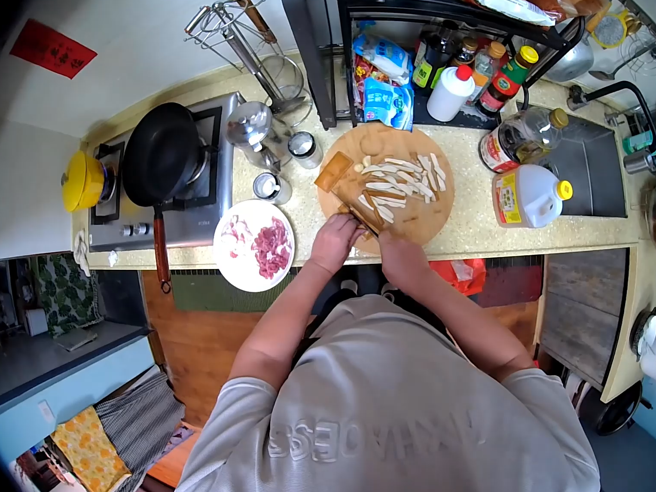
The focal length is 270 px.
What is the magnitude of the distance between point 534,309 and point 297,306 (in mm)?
1729

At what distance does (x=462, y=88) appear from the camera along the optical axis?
420 mm

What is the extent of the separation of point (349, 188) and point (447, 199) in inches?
9.34

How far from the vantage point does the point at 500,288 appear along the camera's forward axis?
4.733 ft

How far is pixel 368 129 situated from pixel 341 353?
508 millimetres

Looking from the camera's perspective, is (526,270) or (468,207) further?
(526,270)

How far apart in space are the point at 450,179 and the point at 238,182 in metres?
0.55

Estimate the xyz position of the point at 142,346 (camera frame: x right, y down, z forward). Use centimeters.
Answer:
(-135.6, 70.1, 145.6)

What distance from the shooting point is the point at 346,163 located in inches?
23.81

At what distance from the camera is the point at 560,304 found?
3.549ft

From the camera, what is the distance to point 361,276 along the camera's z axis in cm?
142.5

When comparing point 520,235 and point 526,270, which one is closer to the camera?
point 520,235

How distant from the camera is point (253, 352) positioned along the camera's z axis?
1.253 feet

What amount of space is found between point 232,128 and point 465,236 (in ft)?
1.94

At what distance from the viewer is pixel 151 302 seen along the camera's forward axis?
5.582ft

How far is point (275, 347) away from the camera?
1.344ft

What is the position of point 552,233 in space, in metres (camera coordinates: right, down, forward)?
(0.646, -0.040, 0.562)

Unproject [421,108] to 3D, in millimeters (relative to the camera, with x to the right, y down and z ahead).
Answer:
(226, -346, 565)

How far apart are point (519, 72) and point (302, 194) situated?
580 millimetres

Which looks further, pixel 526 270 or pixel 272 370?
pixel 526 270

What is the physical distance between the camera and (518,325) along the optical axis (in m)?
1.41

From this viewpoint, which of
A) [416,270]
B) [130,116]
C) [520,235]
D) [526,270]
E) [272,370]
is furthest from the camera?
[526,270]

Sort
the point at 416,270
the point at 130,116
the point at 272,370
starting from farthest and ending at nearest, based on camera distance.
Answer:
the point at 130,116
the point at 416,270
the point at 272,370
